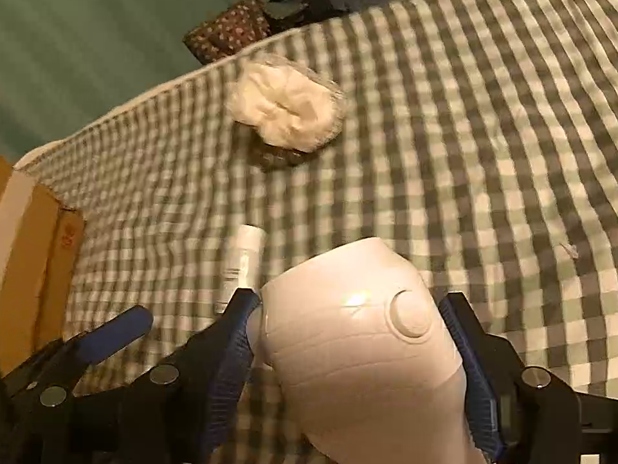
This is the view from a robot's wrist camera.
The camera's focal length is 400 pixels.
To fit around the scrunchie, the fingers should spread 6.2 centimetres.
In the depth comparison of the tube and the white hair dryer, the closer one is the white hair dryer.
